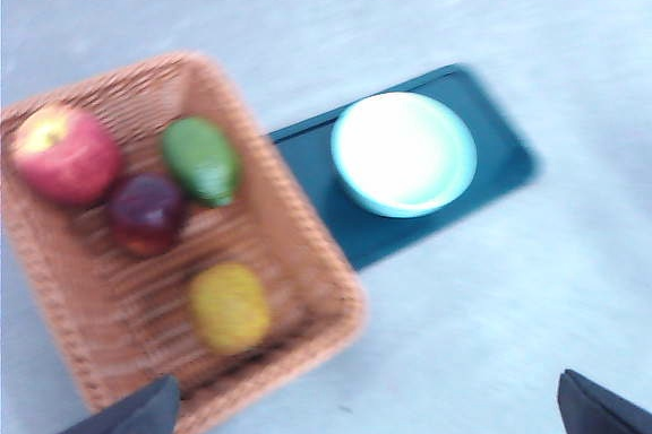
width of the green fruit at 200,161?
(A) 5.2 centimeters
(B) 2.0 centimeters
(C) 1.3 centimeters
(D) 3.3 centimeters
A
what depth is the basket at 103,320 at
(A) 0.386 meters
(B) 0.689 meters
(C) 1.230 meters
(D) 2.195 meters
A
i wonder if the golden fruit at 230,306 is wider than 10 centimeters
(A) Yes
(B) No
B
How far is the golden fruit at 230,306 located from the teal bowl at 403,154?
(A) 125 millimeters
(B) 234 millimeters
B
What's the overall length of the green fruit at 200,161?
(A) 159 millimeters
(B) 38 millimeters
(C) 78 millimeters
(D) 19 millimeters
C
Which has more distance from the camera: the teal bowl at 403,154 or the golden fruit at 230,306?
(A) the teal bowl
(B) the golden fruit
A
